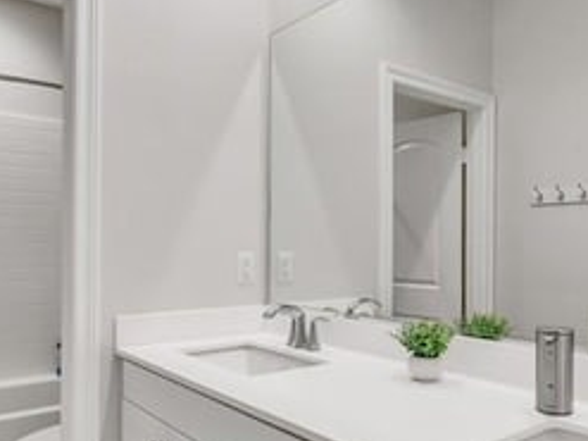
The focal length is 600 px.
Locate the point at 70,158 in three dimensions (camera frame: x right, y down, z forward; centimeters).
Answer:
(-67, -18, 188)

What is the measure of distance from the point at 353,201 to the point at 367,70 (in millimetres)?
415

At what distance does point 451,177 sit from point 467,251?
0.67ft

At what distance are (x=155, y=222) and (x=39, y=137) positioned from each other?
1.57 m

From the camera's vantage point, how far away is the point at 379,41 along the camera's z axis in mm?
1849

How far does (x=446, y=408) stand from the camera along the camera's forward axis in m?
1.22

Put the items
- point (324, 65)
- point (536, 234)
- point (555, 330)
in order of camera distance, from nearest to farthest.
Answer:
1. point (555, 330)
2. point (536, 234)
3. point (324, 65)

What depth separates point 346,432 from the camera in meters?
1.04

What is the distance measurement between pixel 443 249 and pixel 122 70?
3.77 feet

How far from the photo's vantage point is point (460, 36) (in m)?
1.58

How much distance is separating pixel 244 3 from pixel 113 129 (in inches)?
28.1

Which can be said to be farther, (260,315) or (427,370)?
(260,315)

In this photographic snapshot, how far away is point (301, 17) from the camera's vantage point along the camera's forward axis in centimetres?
214

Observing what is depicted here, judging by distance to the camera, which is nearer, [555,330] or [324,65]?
[555,330]

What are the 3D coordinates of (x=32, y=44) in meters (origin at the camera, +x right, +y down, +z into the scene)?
(-1.32, -0.90, 3.23)

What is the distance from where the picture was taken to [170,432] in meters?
1.59

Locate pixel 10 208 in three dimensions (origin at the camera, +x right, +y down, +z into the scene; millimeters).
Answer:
(-1420, -54, 3174)

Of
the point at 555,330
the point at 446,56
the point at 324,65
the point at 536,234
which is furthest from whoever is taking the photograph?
the point at 324,65

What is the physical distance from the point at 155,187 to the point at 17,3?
1.80 meters

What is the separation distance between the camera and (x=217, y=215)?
215cm

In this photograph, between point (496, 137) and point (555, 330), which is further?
point (496, 137)

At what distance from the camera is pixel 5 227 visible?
3.16 metres

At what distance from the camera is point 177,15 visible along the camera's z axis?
2098 mm
